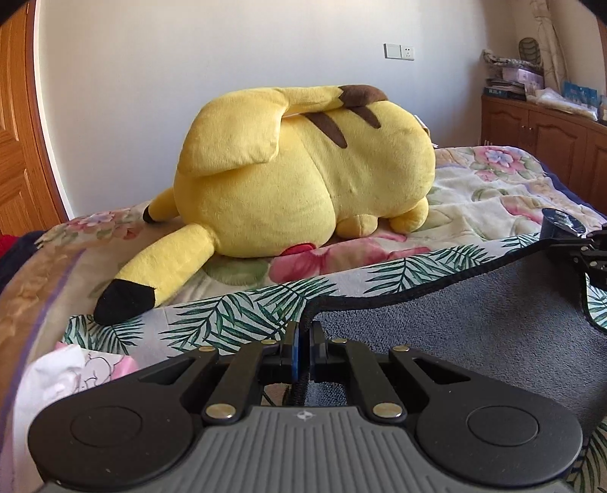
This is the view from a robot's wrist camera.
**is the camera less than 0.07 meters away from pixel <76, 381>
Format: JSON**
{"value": false}

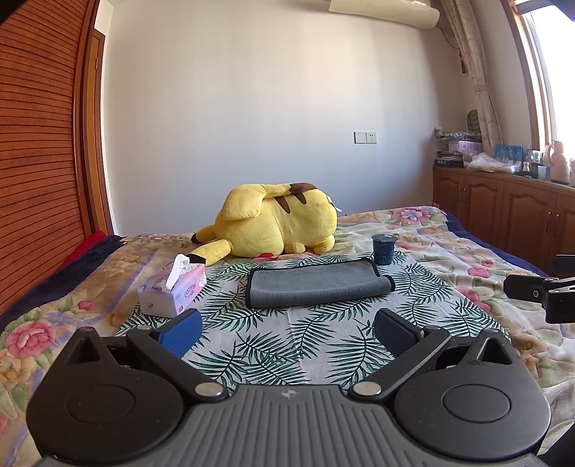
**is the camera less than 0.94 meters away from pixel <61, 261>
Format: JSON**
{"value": true}

